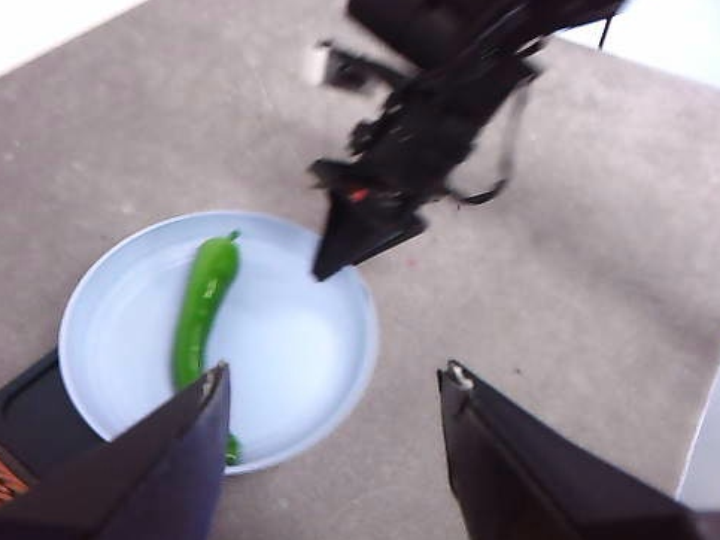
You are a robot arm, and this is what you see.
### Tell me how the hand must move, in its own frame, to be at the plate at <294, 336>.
Left 34 millimeters / down 177 millimeters / forward 355 millimeters

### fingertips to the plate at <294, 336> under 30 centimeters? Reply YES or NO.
NO

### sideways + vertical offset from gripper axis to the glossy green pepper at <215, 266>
Left 96 millimeters / down 128 millimeters

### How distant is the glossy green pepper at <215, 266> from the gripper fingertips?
Roughly 411 millimeters

